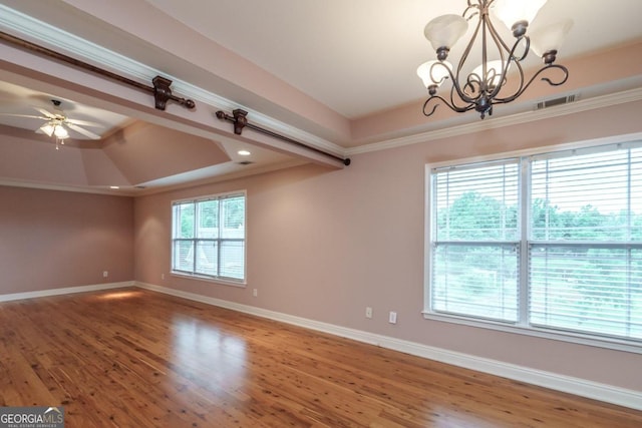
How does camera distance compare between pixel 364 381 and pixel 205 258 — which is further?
pixel 205 258

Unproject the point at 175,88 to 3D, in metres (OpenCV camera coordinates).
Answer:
(-1.06, -0.91, 2.21)

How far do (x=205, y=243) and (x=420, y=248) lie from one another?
437cm

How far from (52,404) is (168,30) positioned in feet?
9.67

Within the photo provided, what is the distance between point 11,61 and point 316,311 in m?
3.81

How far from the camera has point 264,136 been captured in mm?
2939

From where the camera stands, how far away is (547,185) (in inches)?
108

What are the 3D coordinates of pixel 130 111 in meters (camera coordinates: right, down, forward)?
(-1.46, -0.79, 2.33)

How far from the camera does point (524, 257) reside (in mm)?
2824

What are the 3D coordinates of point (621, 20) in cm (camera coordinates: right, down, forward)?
(191, -123, 192)

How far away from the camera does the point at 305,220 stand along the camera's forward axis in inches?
176

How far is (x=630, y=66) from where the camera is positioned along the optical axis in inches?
85.7

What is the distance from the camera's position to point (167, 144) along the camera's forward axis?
4695 millimetres

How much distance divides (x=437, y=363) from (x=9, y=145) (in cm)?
694

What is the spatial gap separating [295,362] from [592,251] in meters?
2.92

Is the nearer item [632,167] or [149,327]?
[632,167]

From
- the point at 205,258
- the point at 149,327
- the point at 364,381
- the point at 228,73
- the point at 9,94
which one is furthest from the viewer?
the point at 205,258

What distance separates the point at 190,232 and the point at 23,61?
16.8 ft

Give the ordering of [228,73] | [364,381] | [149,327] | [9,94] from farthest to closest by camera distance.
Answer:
[149,327], [9,94], [364,381], [228,73]

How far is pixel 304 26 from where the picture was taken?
6.52 feet

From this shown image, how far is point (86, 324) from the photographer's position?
177 inches

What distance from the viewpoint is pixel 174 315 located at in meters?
5.03
